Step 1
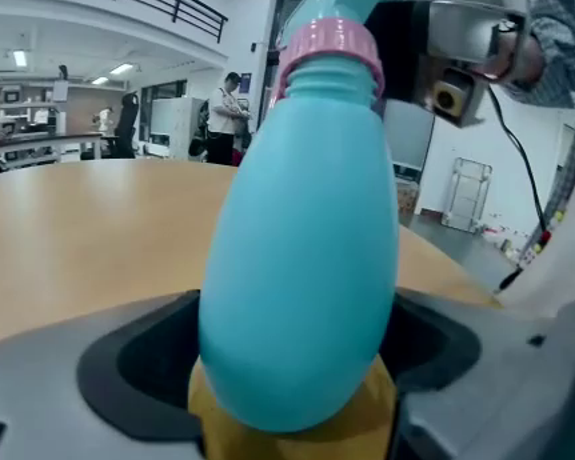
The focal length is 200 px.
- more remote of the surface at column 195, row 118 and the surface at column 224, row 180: surface at column 195, row 118
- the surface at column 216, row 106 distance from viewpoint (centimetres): 163
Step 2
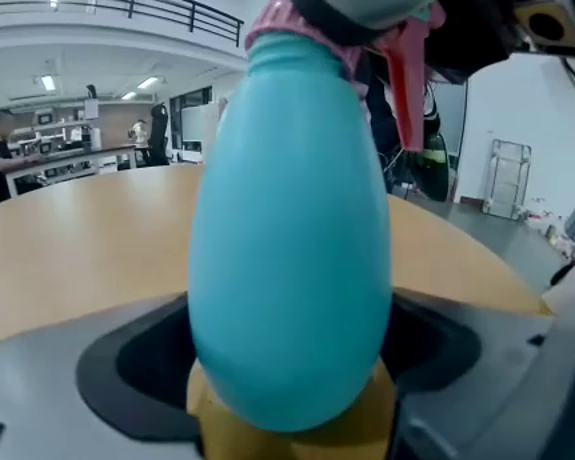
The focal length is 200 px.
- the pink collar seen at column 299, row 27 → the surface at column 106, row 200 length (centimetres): 43
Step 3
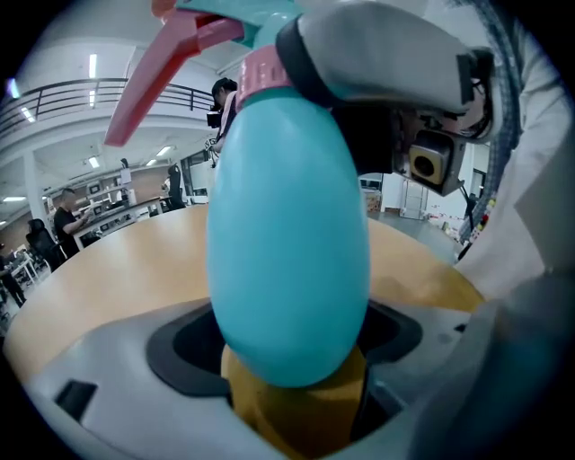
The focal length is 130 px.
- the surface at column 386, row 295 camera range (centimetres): 12
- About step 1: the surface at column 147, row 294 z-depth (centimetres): 14
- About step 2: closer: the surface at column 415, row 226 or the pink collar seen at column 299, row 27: pink collar seen at column 299, row 27
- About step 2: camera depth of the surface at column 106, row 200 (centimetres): 30
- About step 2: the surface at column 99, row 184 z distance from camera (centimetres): 39
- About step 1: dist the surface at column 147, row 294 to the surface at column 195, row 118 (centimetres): 331
